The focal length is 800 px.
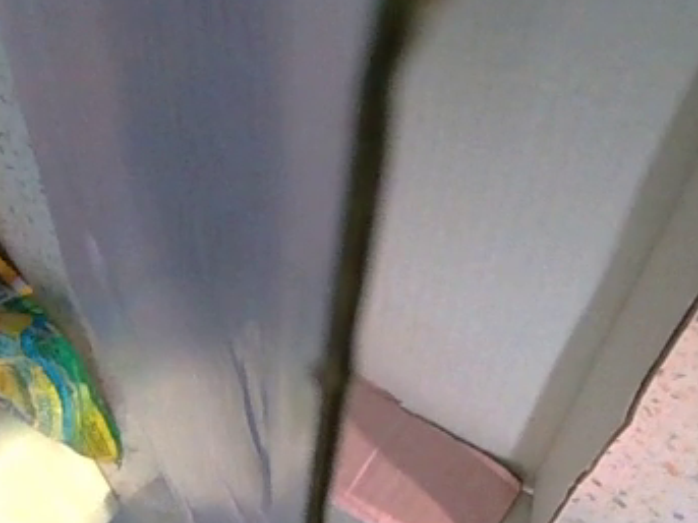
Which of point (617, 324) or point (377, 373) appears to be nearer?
point (617, 324)

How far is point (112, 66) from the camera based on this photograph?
20.5 cm

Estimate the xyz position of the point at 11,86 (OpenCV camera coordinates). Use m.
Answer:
(-0.107, -0.056, 0.247)

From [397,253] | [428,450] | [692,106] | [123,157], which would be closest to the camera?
[692,106]

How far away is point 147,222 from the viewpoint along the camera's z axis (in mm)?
243

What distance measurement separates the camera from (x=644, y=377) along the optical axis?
16.4 cm

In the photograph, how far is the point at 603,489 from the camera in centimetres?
19.3

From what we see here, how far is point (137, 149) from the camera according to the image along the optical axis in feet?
0.728

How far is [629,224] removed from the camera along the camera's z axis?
14.5cm

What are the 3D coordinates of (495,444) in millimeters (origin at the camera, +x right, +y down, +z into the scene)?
(37, 47, 207)

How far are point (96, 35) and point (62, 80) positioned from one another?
30 mm

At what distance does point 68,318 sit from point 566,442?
0.228 m

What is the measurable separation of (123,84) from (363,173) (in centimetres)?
7.5

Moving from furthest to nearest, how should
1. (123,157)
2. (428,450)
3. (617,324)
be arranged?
(123,157)
(428,450)
(617,324)

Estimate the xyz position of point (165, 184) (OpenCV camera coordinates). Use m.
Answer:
(-0.052, -0.022, 0.224)

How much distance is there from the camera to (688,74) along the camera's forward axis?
0.123m

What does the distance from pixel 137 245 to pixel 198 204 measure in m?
0.047

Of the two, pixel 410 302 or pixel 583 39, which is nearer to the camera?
pixel 583 39

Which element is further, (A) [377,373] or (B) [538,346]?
(A) [377,373]

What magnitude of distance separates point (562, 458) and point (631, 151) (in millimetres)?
87

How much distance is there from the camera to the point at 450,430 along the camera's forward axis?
8.45 inches

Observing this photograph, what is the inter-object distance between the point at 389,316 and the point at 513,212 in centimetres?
5.3

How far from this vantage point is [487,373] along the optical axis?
7.56 inches
